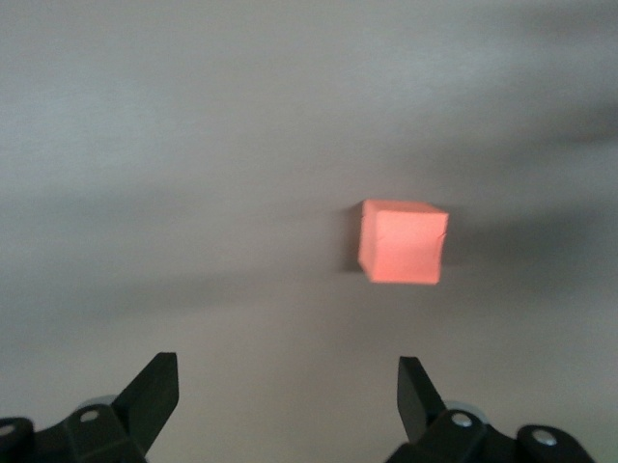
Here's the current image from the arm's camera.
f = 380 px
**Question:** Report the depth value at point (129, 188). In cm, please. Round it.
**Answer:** 35 centimetres

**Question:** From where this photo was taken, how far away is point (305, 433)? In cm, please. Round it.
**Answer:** 42 centimetres

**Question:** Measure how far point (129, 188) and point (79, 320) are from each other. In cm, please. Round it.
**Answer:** 15 centimetres

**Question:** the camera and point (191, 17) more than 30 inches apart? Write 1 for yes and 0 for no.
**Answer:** 0

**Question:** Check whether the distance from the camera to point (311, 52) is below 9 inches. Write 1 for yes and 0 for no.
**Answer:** 0

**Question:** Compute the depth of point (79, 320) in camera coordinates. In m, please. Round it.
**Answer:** 0.38 metres

